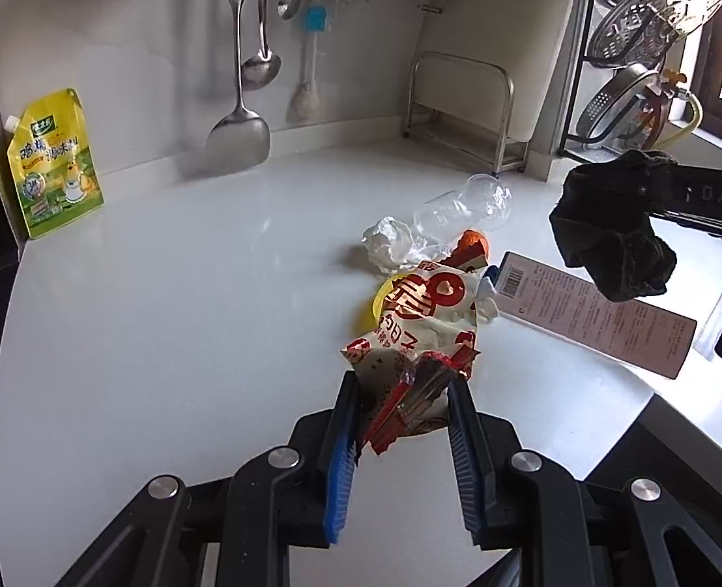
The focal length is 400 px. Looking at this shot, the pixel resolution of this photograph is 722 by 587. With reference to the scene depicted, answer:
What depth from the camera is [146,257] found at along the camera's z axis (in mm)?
383

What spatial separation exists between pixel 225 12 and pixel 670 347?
2.144ft

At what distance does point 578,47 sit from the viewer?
0.44 metres

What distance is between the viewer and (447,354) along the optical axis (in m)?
0.14

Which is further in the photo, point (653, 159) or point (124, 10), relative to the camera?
point (124, 10)

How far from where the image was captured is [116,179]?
1.576 feet

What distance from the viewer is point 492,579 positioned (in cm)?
17.1

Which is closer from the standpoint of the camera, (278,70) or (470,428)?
(470,428)

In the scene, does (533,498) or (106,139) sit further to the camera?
(106,139)

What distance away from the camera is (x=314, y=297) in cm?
34.2

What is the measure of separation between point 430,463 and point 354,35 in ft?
2.00

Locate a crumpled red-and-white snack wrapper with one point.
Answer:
[425,344]

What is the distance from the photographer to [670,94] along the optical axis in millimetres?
415

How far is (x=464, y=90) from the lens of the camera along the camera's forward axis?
552 mm

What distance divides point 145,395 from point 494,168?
0.54 m

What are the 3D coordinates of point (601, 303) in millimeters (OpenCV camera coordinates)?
(206, 10, 299)

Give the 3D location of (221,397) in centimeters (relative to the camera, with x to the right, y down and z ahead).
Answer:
(-9.7, 7.1, 25.7)

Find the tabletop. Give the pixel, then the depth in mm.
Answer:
(177, 304), 328 mm

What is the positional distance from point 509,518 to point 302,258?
0.34 meters
